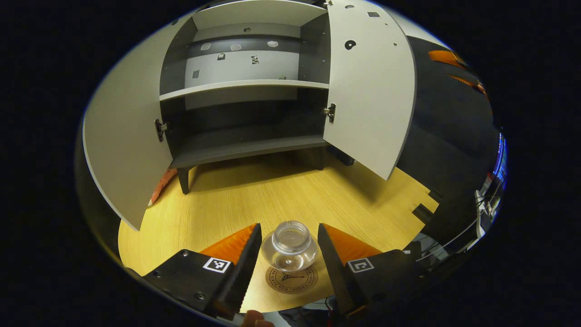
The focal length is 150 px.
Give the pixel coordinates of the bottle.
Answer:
(289, 246)

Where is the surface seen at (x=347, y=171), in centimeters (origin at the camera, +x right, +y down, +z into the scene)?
(21.2, 2.0, 50.2)

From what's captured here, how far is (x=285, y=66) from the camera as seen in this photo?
48.9cm

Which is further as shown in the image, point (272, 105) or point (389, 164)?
point (272, 105)

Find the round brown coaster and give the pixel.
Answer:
(292,279)

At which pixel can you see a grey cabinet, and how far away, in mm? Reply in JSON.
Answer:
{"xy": [247, 83], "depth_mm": 269}

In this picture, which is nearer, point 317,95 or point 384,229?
point 384,229

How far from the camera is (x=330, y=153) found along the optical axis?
61.8 centimetres

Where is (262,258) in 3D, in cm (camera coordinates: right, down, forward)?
(-5.1, 19.6, 21.8)

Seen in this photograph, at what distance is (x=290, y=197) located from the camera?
377 mm

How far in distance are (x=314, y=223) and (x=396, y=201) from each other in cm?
29.1

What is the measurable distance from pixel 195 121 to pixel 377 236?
2.498 ft

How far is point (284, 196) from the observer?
0.379 m

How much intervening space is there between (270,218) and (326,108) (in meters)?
0.369

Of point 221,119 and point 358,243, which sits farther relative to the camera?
point 221,119

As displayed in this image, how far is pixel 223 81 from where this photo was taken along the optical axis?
1.444 ft

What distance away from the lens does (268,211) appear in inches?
12.95

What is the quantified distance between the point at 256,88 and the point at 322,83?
0.307m

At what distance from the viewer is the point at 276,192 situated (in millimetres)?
392

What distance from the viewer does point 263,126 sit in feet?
1.722
